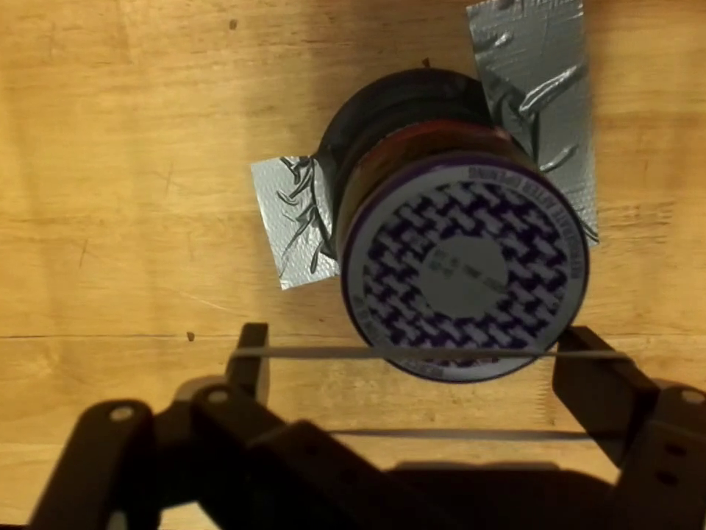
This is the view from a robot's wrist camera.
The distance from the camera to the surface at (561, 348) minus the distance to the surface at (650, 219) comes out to -12.0 cm.
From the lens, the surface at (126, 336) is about 31.4 cm away.
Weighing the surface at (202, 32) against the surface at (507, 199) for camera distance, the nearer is the surface at (507, 199).
